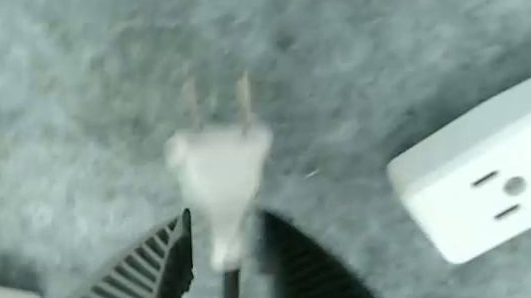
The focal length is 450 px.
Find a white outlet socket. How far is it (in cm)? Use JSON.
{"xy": [486, 173], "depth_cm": 11.3}
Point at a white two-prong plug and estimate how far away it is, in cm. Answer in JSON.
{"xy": [218, 169], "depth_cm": 11.4}
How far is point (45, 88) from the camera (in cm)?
12.8
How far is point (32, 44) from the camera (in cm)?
12.4
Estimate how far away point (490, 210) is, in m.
0.12
